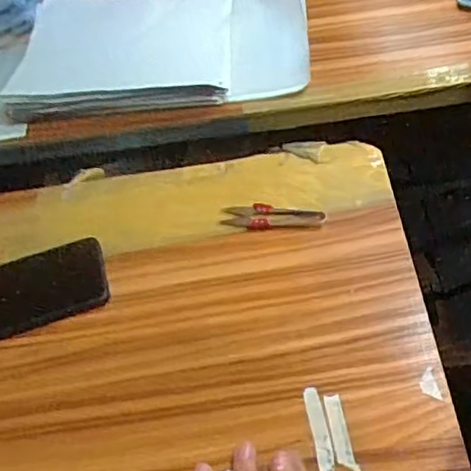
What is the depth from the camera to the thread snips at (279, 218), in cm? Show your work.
Edge pixels: (220, 220), (326, 216)
Real size across the view: about 10.2 cm
Size in the image = sqrt((326 - 220)^2 + (220 - 216)^2) = 106 px
Focal length: about 640 px
Distance from the camera = focal length * real size / size in the image = 640 * 10.2 / 106 = 61.6 cm
